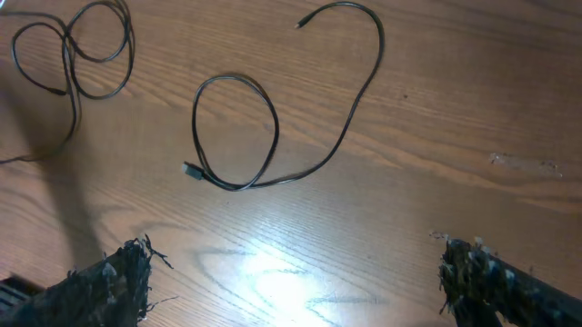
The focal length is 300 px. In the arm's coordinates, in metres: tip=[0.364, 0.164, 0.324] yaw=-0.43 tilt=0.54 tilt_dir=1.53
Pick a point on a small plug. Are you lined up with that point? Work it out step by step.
Small plug: pixel (193, 171)
Going straight down, the gripper lands at: (340, 201)
Gap right in the image ≈ -0.229 m
Gap up in the image ≈ 0.043 m
Image right, in the arm's axes = (cos(yaw), sin(yaw)) = (cos(-0.43), sin(-0.43)) = (0.909, -0.417)
Image up, in the arm's axes = (-sin(yaw), cos(yaw)) = (0.417, 0.909)
Move = gap right × image right + gap up × image up = -0.229 × (0.909, -0.417) + 0.043 × (0.417, 0.909) = (-0.190, 0.135) m
Goal = tip + move = (0.364, 0.164) + (-0.190, 0.135) = (0.174, 0.299) m
Length of the move = √((-0.190)² + 0.135²) = 0.233 m
Lined up (within 0.02 m)? 0.233 ≥ 0.02, so no
